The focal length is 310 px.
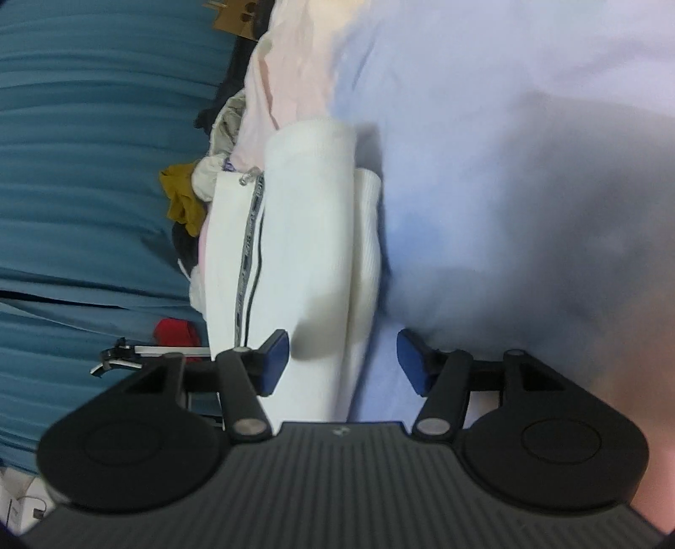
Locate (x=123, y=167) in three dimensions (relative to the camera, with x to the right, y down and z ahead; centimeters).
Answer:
(-101.5, -46.1, 114.1)

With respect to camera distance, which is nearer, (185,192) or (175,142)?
(185,192)

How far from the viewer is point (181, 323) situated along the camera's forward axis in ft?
4.612

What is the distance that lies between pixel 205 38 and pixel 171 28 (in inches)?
8.01

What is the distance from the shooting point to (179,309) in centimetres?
141.2

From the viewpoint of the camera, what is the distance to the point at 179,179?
97.6cm

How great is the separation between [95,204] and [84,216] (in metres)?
0.086

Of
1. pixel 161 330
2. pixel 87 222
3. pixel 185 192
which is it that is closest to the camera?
pixel 185 192

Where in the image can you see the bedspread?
(527, 169)

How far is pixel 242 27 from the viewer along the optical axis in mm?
1013

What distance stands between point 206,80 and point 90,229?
35.40 inches

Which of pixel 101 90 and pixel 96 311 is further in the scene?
pixel 96 311

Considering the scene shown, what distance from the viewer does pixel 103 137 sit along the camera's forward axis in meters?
1.052

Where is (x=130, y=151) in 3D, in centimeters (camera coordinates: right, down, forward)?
(-98.1, -53.3, 113.8)

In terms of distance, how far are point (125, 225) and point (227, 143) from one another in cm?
76.8

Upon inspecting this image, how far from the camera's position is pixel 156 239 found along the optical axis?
1.292 m

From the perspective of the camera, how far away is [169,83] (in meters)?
1.124

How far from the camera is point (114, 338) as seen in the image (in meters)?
1.280
